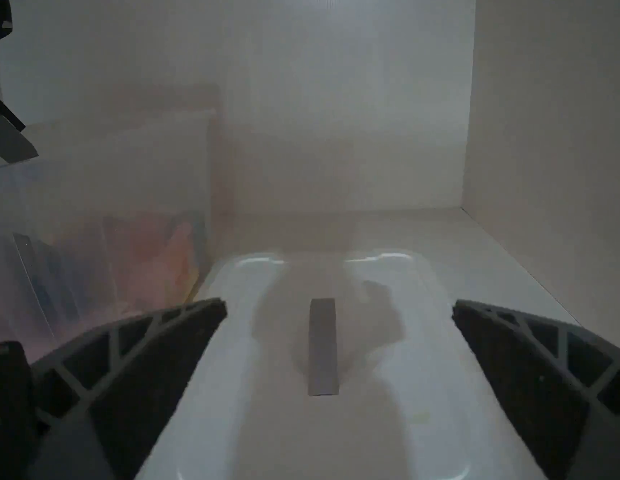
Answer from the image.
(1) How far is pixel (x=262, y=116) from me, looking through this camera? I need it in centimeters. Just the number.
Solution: 65.5
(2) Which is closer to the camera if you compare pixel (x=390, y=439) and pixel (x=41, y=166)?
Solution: pixel (x=41, y=166)
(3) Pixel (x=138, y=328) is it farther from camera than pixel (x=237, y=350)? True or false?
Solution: false
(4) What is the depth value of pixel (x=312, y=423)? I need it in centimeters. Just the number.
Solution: 27.5
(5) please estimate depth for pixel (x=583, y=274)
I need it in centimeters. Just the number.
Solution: 35.0
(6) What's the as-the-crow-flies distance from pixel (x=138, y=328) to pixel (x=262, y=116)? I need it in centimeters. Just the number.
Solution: 62.7
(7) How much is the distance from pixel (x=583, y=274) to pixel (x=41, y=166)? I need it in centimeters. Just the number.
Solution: 49.8
